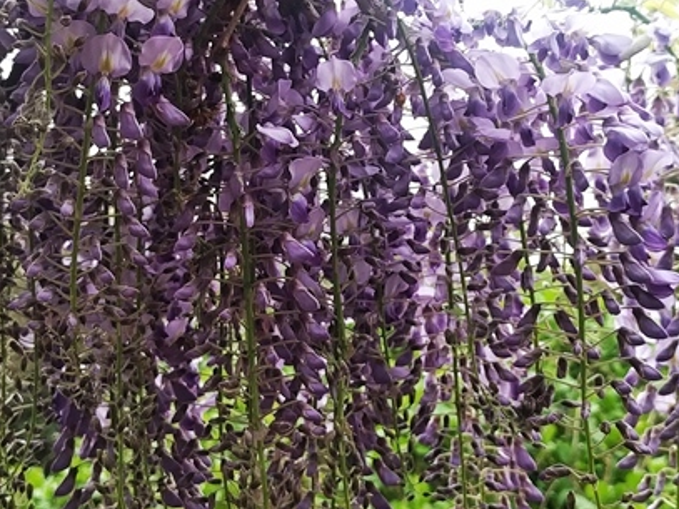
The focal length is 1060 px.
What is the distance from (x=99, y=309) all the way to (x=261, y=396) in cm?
14

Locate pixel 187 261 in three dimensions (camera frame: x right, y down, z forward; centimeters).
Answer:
(-10, 0, 68)

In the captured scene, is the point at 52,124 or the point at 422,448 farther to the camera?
the point at 422,448

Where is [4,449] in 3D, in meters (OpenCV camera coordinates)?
(-0.21, 0.12, 0.67)

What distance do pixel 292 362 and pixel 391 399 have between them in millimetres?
81

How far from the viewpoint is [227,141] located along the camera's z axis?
0.66 meters

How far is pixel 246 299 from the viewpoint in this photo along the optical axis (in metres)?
0.65

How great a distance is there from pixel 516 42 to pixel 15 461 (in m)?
0.41

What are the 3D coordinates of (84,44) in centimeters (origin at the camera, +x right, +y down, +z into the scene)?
(-14, -11, 57)

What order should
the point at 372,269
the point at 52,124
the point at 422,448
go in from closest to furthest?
the point at 52,124 → the point at 372,269 → the point at 422,448

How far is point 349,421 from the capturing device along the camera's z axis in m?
0.72

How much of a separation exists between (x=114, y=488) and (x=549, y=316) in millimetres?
300

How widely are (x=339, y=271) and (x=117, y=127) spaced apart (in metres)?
0.17

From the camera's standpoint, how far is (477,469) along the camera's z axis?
2.43ft

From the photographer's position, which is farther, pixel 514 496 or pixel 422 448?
pixel 422 448

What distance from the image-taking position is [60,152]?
63 centimetres

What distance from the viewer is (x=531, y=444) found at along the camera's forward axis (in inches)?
29.9

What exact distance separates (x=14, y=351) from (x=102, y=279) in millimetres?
106

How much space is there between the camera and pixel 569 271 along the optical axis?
671mm

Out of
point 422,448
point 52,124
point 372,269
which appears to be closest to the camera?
point 52,124

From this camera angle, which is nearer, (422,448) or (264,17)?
(264,17)

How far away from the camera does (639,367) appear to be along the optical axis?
2.28 ft

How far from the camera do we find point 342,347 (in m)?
0.68
